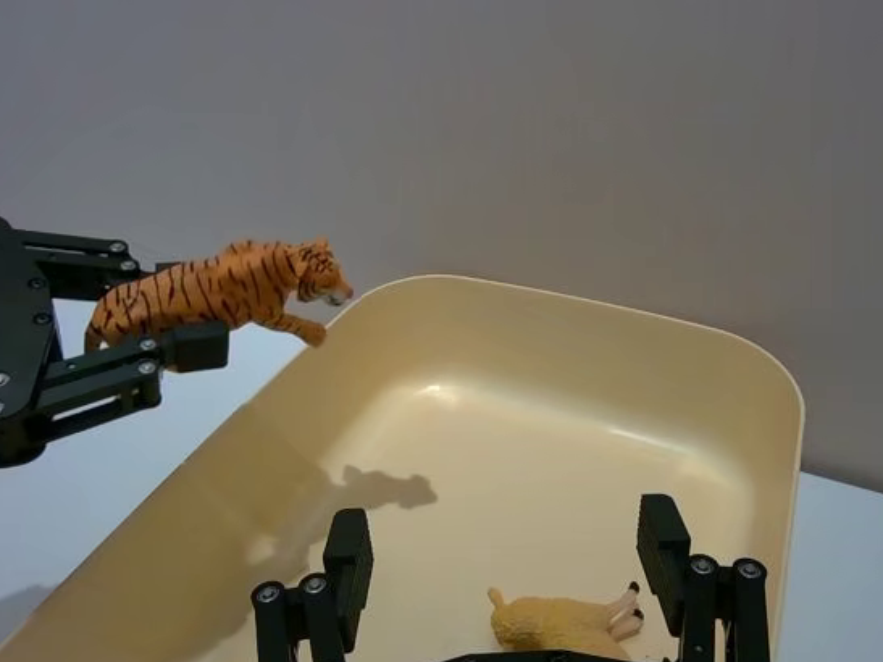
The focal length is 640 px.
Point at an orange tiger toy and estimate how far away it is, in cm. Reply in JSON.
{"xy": [238, 288], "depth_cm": 22.5}
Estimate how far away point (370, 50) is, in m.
0.299
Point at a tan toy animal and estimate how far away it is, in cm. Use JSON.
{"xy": [528, 624], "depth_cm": 27.6}
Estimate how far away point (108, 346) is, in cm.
21.7
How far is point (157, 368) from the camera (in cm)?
20.7
